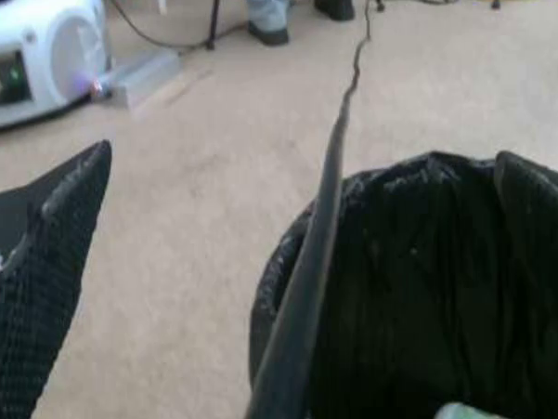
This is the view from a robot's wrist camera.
Input: Can you measure pixel (221, 316) to pixel (443, 32)? Answer in mm.
Output: 1109 millimetres
Input: Find the distance between pixel (142, 360) and the camera. Answer in mm.
Output: 563 millimetres
Input: What distance separates pixel (513, 79) from the camera? Answer in mm.
Output: 1119 millimetres
Input: How far is pixel (221, 316) from where the picture was taken? Answer in mm.
Output: 611 millimetres
Input: Compare the depth of pixel (528, 111) and pixel (549, 9); which is closer to the camera?
Output: Pixel (528, 111)
